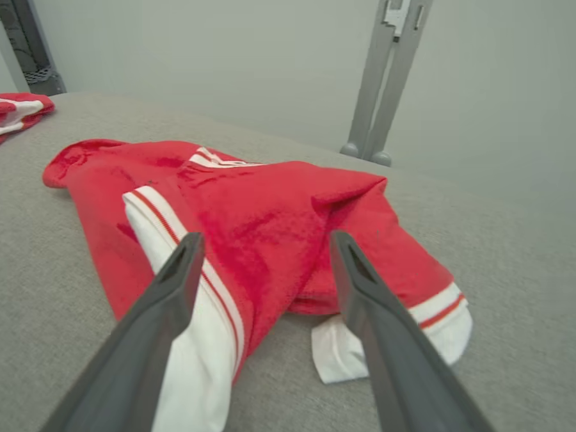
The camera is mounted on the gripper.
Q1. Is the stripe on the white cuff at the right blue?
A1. No, the stripe on that white cuff is red.

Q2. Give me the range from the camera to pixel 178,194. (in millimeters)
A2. 194 mm.

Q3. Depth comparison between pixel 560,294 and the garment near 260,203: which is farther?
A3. Pixel 560,294.

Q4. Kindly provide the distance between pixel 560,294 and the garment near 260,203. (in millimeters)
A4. 253 mm.

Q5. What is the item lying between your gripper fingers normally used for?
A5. Wearing as clothing

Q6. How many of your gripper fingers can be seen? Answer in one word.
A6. Two

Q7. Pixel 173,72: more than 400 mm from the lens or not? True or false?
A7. True.

